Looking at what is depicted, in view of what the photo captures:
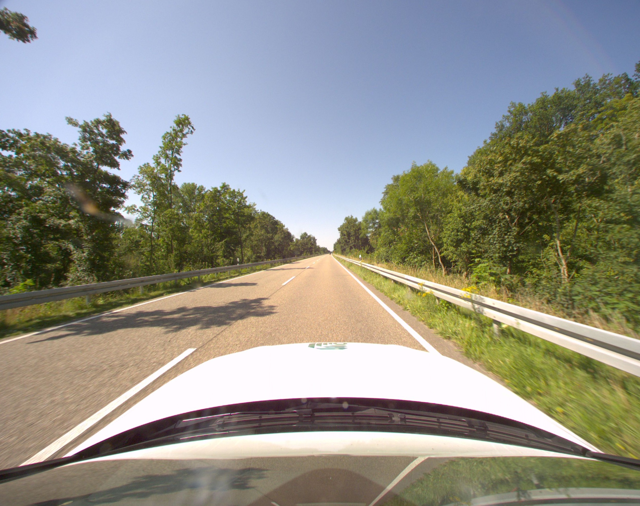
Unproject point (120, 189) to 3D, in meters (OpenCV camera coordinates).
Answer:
(-10.47, -3.15, 12.29)

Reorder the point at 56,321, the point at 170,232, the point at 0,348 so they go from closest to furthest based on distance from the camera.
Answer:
the point at 0,348 → the point at 56,321 → the point at 170,232

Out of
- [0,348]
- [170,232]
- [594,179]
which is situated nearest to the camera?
[0,348]

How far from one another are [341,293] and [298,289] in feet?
7.22

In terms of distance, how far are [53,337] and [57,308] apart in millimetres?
4199

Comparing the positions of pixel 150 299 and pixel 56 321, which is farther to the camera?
pixel 150 299

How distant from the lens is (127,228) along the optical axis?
1839 centimetres

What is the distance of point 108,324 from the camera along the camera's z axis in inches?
217

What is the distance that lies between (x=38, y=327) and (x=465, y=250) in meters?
14.1

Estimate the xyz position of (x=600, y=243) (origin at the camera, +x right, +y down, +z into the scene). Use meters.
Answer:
(7.29, -0.20, 6.34)

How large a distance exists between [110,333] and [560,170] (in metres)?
12.6

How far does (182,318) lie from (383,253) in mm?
19555

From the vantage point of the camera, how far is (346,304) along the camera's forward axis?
285 inches

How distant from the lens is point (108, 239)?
38.6 feet

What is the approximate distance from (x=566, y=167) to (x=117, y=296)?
56.5ft

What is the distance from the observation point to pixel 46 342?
4.40m

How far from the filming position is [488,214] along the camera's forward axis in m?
9.09

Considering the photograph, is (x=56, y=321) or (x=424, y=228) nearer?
(x=56, y=321)

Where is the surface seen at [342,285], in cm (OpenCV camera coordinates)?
(83, 155, 1103)

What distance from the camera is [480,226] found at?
9.29m

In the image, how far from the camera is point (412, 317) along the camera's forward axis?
18.3 ft

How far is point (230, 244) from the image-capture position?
39327 mm

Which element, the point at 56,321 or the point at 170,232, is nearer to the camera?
the point at 56,321
